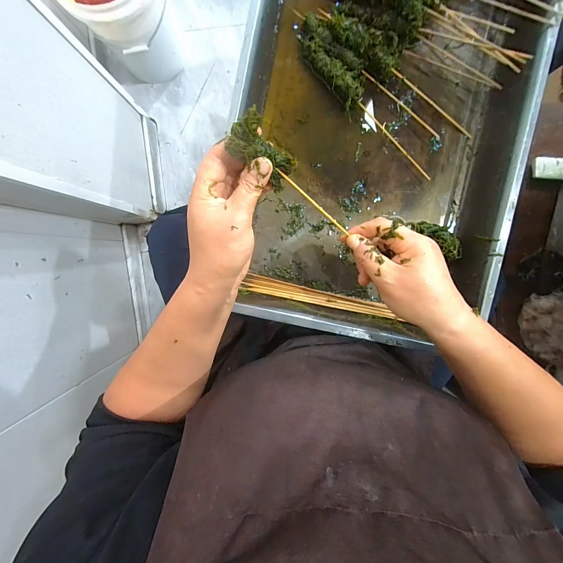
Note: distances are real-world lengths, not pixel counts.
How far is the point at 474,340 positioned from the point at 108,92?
1010 mm

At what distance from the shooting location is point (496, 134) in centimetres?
38.1

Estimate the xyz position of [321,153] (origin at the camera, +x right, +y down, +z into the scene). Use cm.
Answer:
(6.2, -20.1, 41.5)

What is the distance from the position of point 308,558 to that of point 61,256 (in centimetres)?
84.6

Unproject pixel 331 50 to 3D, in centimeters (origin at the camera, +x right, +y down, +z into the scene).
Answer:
(7.4, -34.3, 38.6)

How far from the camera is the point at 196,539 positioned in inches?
6.22

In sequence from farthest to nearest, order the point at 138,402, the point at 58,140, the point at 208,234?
the point at 58,140, the point at 138,402, the point at 208,234

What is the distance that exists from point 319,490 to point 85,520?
0.496 ft

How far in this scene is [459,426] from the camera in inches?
9.17

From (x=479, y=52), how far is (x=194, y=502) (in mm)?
641

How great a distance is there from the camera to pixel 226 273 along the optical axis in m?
0.25

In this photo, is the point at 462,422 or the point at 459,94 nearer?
the point at 462,422

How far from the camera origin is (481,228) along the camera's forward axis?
37.6 cm

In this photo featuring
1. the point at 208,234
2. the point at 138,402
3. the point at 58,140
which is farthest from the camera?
the point at 58,140

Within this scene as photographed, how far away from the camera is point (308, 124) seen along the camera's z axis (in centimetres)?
41.4

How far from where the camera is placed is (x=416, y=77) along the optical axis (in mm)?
399

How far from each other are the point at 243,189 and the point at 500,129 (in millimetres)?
397

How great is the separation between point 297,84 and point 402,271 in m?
0.35

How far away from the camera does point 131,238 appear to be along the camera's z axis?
100.4 cm

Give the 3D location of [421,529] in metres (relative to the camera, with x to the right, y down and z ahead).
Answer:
(0.083, 0.147, 0.164)

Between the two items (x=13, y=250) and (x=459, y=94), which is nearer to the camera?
(x=459, y=94)

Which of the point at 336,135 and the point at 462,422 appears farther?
the point at 336,135

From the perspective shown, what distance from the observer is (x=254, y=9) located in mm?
336
